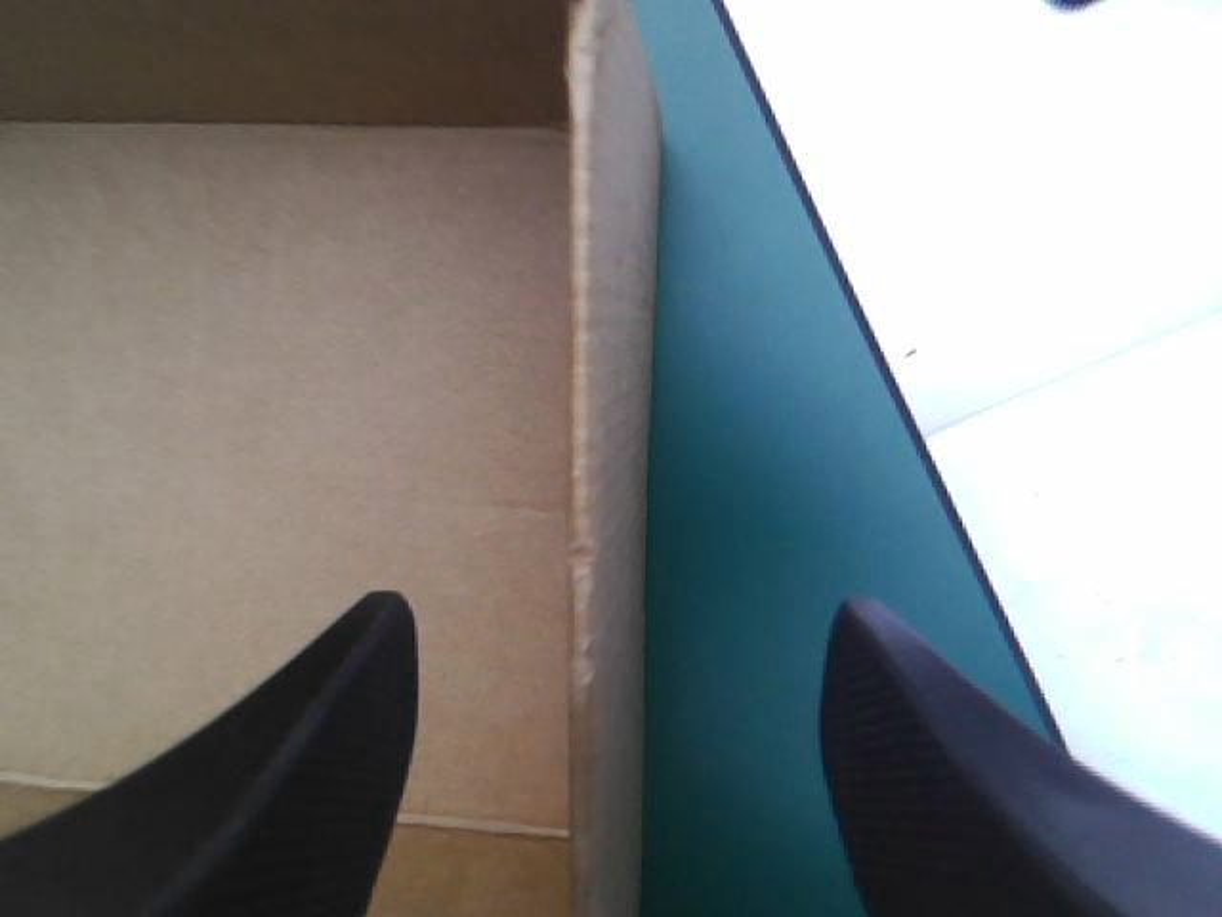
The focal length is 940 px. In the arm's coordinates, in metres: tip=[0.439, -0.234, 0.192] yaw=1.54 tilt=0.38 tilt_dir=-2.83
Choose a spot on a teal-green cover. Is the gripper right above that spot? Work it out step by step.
Teal-green cover: at (764, 480)
Where the gripper would land: (671, 542)
Gap right in the picture ≈ 0.023 m
Gap up in the picture ≈ 0.016 m
Picture right, in the arm's axes = (cos(yaw), sin(yaw)) = (cos(1.54), sin(1.54)) = (0.031, 1.000)
Picture up, in the arm's axes = (-sin(yaw), cos(yaw)) = (-1.000, 0.031)
Move = gap right × picture right + gap up × picture up = 0.023 × (0.031, 1.000) + 0.016 × (-1.000, 0.031) = (-0.015, 0.023) m
Target = tip + move = (0.439, -0.234) + (-0.015, 0.023) = (0.424, -0.211) m
Length of the move = √((-0.015)² + 0.023²) = 0.027 m
Lined up (within 0.02 m)? 0.027 ≥ 0.02, so no
